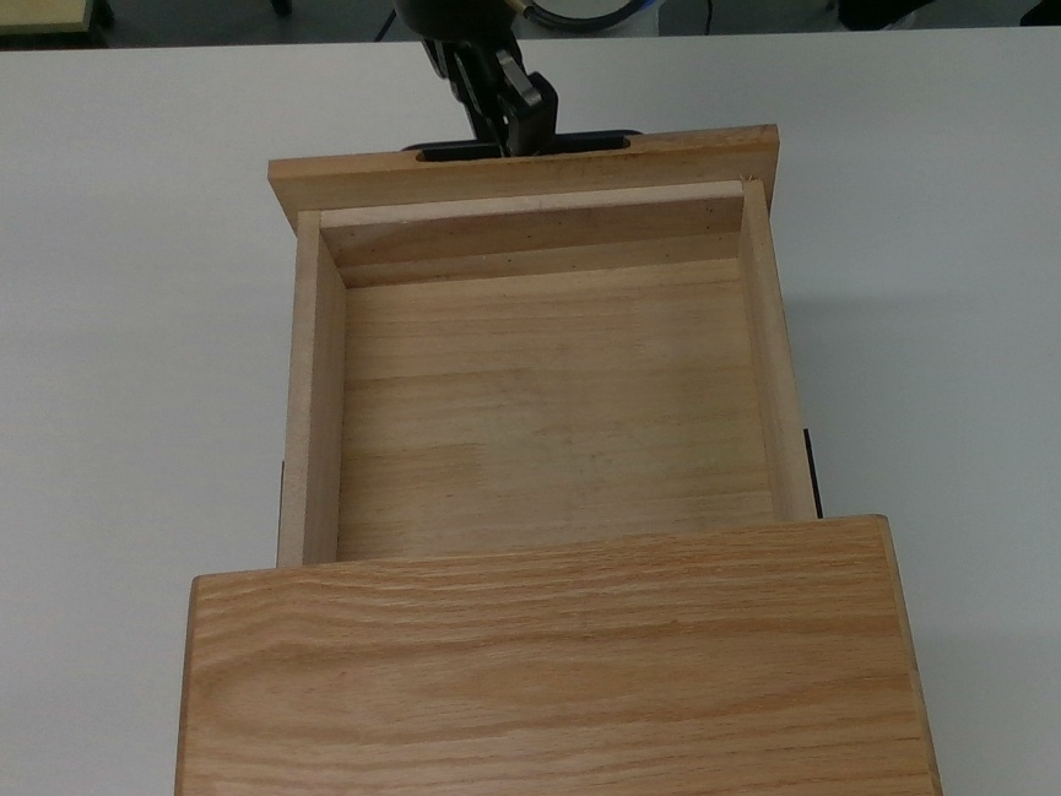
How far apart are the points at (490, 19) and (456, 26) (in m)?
0.02
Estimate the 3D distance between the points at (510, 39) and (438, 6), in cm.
4.7
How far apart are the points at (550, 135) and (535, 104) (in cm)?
4.7
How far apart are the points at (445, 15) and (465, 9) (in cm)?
1.1
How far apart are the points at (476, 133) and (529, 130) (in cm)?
9.8
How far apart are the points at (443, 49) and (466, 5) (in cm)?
7.2
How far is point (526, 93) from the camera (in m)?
0.61
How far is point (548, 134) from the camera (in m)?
0.66
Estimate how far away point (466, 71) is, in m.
0.63
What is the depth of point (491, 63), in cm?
61.0
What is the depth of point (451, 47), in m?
0.65
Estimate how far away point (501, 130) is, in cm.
66.5
